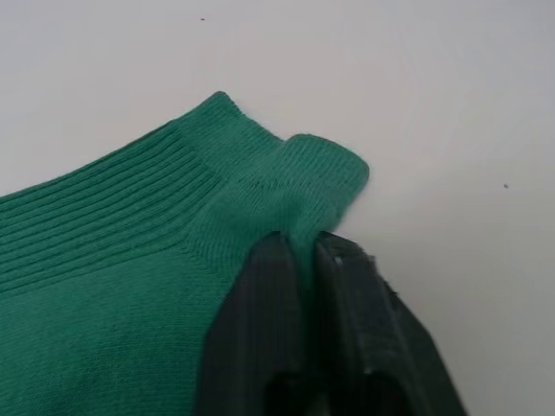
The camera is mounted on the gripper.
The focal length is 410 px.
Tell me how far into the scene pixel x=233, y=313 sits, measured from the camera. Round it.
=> 7 centimetres.
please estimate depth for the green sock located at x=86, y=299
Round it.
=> 10 centimetres.
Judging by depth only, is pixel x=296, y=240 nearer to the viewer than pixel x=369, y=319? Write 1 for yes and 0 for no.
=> 0
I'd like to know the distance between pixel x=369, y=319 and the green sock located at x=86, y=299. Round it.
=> 7 centimetres.
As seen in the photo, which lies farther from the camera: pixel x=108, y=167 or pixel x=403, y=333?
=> Pixel x=108, y=167.
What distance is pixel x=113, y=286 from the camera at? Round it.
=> 10 centimetres.
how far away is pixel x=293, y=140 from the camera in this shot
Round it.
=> 11 centimetres.
